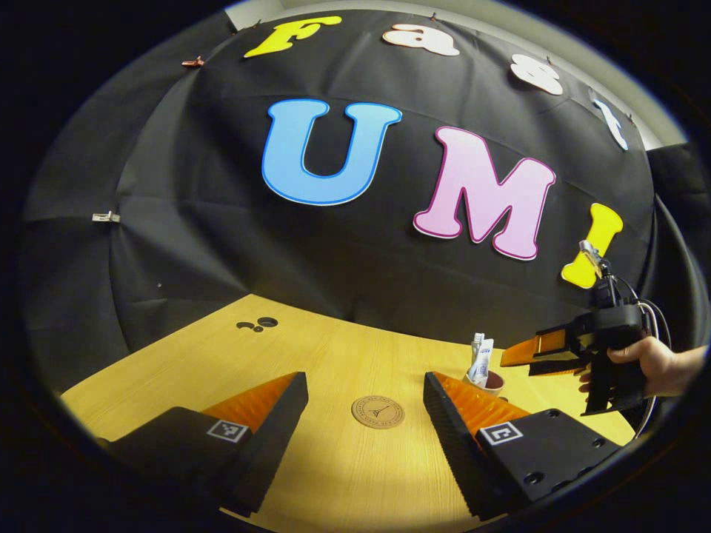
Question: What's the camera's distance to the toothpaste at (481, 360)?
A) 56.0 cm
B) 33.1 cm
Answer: B

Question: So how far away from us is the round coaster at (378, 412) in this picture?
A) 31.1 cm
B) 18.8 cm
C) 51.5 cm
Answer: A

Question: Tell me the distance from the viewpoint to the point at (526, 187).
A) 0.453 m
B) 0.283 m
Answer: A

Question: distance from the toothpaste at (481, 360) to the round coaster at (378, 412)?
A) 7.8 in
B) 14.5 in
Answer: A

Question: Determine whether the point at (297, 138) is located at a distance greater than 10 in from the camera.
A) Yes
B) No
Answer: A

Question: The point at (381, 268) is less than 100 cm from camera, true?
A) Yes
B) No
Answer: A

